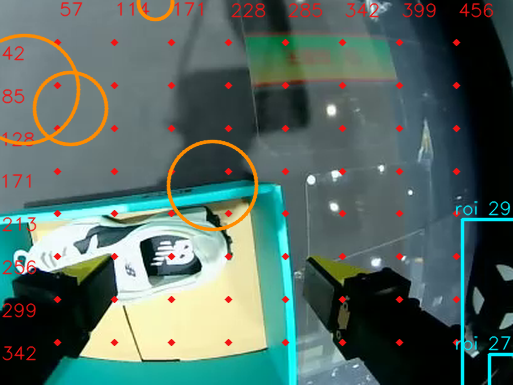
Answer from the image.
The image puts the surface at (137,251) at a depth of 9.8 inches.
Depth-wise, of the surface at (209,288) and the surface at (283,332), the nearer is the surface at (283,332).
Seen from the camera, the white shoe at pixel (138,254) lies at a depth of 9.8 inches.
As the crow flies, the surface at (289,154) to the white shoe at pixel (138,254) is 9.7 inches.
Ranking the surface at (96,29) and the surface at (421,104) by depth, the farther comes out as the surface at (421,104).
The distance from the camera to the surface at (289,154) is 15.1 inches.
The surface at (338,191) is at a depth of 15.9 inches.
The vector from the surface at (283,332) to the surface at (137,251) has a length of 7.4 inches.
